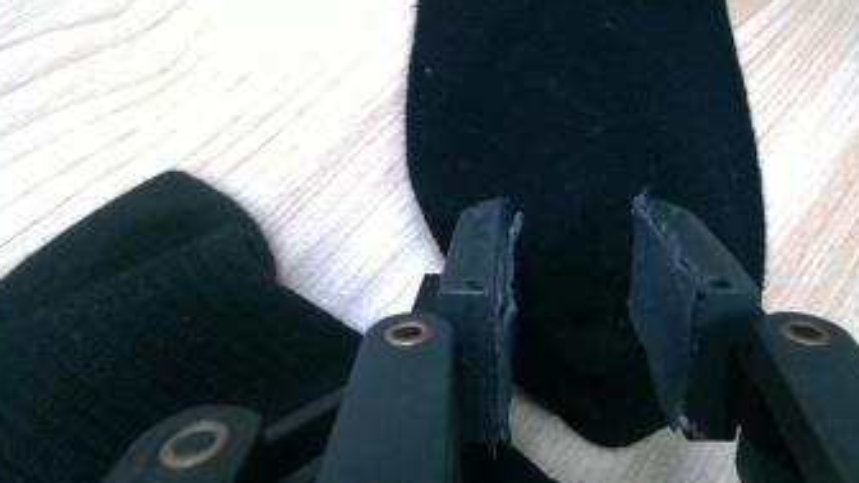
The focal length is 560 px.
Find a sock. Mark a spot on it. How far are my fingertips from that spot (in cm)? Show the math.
Where the fingertips would meet: pixel (561, 251), depth ≈ 11.4 cm
Sock: pixel (579, 98), depth ≈ 11.8 cm
Ahead = object depth - fingertip depth = 11.8 - 11.4 = 0.4 cm
Right of the fingertips ≈ 0.4 cm
Down from the fingertips ≈ -3.2 cm
Total distance = sqrt(ahead^2 + right^2 + down^2) = sqrt(0.4^2 + 0.4^2 + (-3.2)^2) = 3.2 cm
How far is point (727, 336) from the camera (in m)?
0.071
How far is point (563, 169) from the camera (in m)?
0.108
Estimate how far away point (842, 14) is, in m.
0.148
